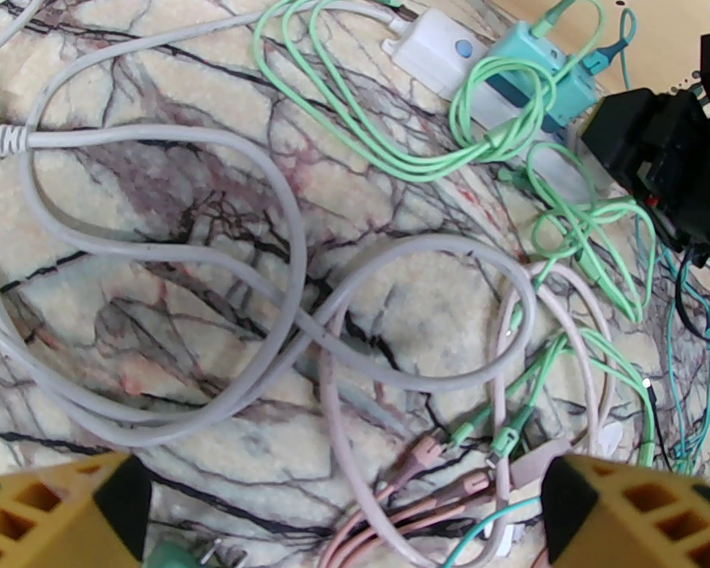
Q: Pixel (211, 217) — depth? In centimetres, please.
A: Approximately 19.5 cm.
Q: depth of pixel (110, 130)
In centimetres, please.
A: Estimated at 17.2 cm.
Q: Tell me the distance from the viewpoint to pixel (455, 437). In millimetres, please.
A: Looks like 212 mm.
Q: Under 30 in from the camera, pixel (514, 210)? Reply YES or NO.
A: YES
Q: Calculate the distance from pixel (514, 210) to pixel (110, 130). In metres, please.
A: It comes to 0.239 m.
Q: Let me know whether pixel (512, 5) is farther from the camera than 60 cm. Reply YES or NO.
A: NO
